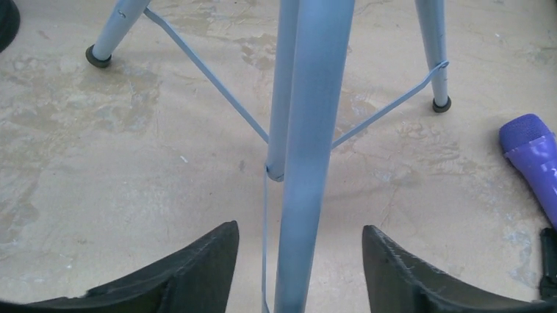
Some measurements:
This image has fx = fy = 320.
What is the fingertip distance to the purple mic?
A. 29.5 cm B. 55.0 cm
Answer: A. 29.5 cm
